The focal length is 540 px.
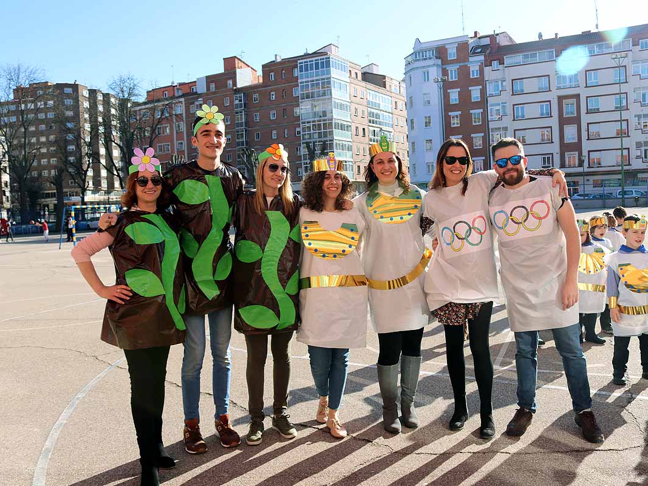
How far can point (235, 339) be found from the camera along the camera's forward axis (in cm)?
790

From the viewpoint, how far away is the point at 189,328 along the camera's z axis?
4121 mm

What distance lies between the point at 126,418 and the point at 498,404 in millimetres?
3342

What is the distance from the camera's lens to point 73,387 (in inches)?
231

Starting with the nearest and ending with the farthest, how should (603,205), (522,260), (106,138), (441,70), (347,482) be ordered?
1. (347,482)
2. (522,260)
3. (603,205)
4. (106,138)
5. (441,70)

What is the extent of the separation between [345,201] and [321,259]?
1.64ft

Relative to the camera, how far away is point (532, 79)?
2438 inches

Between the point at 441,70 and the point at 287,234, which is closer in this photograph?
the point at 287,234

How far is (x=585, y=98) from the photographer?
60.1 m

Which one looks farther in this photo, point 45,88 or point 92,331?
point 45,88

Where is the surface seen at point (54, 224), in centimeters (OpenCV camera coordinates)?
(-3120, -215, 6333)

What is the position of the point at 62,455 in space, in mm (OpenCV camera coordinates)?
(-1992, 1625, 4174)

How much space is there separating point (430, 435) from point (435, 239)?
158cm

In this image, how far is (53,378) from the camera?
6.26 meters

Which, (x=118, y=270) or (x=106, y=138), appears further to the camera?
(x=106, y=138)

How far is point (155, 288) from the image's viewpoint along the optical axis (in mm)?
3680

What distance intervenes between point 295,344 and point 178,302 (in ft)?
12.2

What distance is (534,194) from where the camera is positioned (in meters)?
4.17

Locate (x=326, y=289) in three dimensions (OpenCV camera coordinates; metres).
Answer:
(0.02, 0.36, 4.23)

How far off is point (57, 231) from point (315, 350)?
197 feet

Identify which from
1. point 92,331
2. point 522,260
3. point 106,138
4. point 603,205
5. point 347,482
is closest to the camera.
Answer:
point 347,482

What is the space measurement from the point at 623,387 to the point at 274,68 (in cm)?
7339

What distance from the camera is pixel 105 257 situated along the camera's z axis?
842 inches
